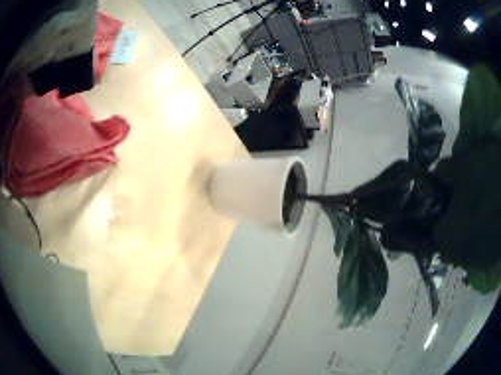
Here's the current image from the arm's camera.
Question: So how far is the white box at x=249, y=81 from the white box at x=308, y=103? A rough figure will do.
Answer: Roughly 0.77 m

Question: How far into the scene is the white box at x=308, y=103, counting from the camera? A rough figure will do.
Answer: Roughly 0.85 m

